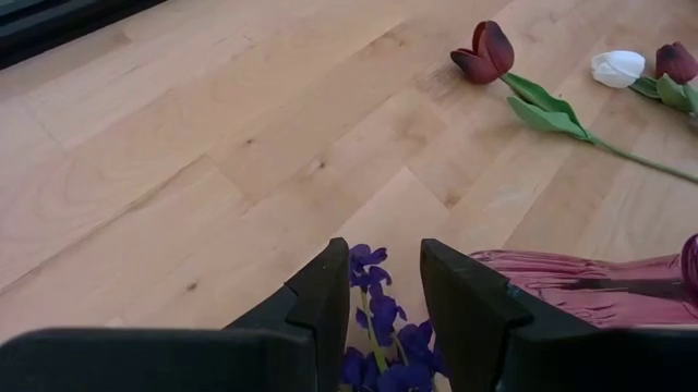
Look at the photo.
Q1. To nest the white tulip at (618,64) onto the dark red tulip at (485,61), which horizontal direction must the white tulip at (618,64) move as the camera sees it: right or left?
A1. left

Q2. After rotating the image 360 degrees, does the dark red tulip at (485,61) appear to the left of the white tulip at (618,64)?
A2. yes

